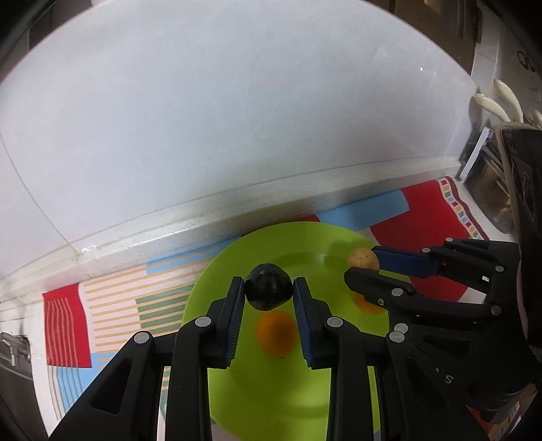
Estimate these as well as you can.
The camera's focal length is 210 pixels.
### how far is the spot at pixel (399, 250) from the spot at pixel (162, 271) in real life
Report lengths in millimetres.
about 211 mm

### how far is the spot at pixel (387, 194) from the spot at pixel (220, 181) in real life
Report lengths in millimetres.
about 226 mm

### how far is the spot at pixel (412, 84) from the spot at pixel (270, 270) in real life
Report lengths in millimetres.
about 248 mm

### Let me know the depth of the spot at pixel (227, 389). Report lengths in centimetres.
about 12.2 cm

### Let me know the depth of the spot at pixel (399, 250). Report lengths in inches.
about 5.2 in

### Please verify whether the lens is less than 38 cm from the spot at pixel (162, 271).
yes

